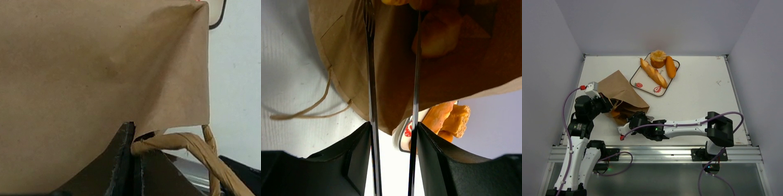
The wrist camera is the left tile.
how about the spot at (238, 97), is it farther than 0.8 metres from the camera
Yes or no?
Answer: No.
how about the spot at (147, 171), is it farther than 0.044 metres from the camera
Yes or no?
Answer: Yes.
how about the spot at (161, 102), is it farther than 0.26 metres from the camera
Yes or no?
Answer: No.
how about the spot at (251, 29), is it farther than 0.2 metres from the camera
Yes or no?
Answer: Yes.
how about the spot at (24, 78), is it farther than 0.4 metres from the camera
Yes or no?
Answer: No.
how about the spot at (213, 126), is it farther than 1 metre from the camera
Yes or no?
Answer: No.
